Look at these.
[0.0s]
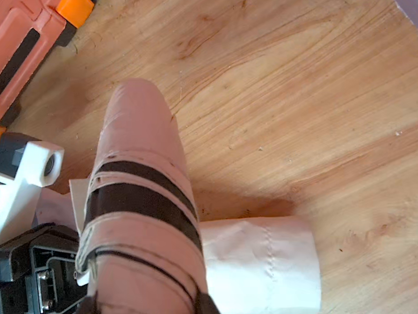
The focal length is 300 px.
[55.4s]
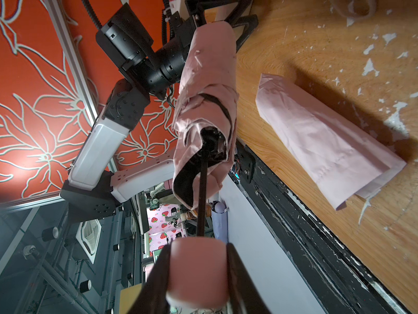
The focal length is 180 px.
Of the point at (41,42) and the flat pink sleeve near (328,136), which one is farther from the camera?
The point at (41,42)
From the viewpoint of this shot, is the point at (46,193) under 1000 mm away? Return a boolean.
True
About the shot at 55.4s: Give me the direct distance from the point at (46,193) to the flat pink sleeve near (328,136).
976 mm
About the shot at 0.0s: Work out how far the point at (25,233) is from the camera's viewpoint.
201 mm
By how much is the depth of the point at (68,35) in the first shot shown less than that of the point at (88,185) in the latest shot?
51 mm
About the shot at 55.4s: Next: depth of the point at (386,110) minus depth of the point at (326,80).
-47 mm
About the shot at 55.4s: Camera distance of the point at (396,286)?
191 mm
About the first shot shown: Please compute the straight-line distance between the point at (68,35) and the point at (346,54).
294 mm
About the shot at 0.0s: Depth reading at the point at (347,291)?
288 mm
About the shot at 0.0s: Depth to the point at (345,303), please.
288 mm
